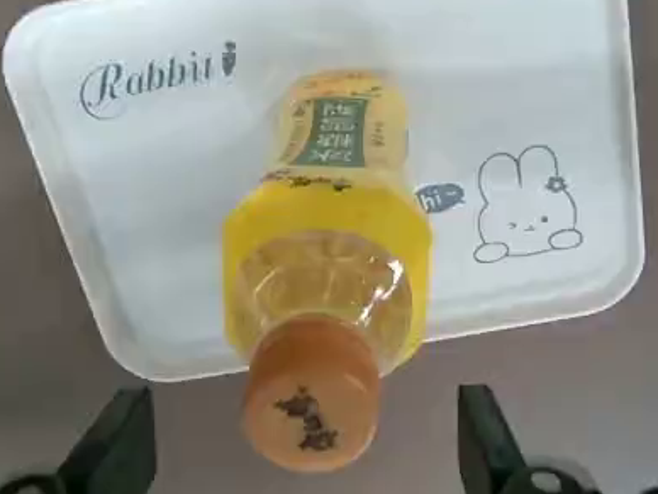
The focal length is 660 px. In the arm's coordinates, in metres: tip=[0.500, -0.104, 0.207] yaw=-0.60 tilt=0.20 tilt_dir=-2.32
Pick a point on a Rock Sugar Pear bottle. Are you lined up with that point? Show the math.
Rock Sugar Pear bottle: at (331, 213)
Spot straight below the gripper: (310, 401)
Error right in the picture ≈ 0.003 m
Error up in the picture ≈ 0.035 m
Picture right, in the arm's axes = (cos(yaw), sin(yaw)) = (cos(-0.60), sin(-0.60)) = (0.825, -0.565)
Picture up, in the arm's axes = (-sin(yaw), cos(yaw)) = (0.565, 0.825)
Move = error right × picture right + error up × picture up = 0.003 × (0.825, -0.565) + 0.035 × (0.565, 0.825) = (0.022, 0.027) m
Target = tip + move = (0.500, -0.104) + (0.022, 0.027) = (0.522, -0.077) m
Distance to move = √(0.022² + 0.027²) = 0.035 m
Lined up (within 0.02 m)? 0.035 ≥ 0.02, so no
